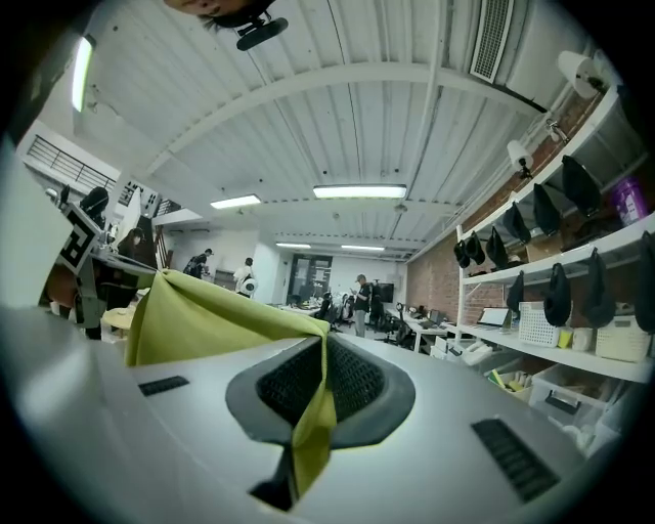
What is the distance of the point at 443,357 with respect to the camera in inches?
53.76

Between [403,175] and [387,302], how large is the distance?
385.0 centimetres

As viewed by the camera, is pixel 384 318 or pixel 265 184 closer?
pixel 265 184

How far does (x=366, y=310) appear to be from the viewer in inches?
126.12

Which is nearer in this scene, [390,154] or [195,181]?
[390,154]

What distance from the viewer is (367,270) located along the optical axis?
4867 millimetres

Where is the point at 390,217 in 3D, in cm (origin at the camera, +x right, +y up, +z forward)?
(132.9, 87.4, 309.3)

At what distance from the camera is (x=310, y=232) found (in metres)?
4.705

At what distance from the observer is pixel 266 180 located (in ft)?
7.821

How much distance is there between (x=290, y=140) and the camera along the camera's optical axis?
5.189ft

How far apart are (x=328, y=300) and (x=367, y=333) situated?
222.0 centimetres

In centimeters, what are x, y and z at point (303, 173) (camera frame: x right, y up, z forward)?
(-36.9, 129.2, 215.9)

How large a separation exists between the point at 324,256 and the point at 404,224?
2608mm

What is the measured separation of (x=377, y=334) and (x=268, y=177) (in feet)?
15.575

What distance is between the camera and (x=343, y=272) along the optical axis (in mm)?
4880

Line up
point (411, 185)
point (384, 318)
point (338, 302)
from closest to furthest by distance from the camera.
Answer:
point (411, 185)
point (384, 318)
point (338, 302)

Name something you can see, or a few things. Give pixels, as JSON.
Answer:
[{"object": "cloth", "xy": [200, 319]}]

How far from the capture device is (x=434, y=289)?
116.41 inches
